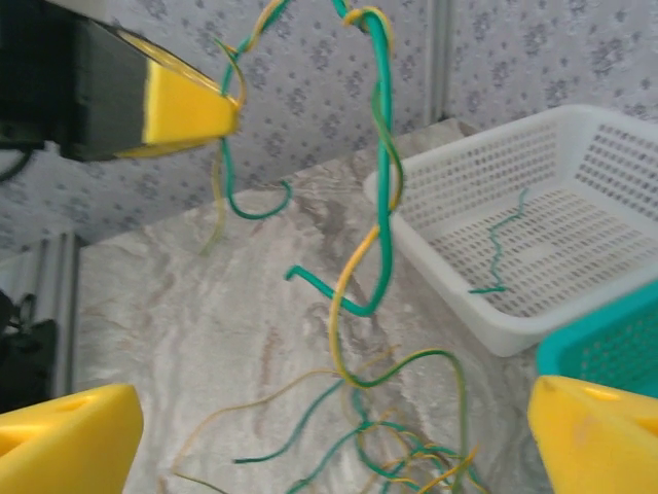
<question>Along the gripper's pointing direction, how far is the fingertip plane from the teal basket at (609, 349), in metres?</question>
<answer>0.170 metres</answer>
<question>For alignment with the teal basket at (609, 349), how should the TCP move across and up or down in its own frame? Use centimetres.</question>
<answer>right 21.1 centimetres / down 12.7 centimetres</answer>
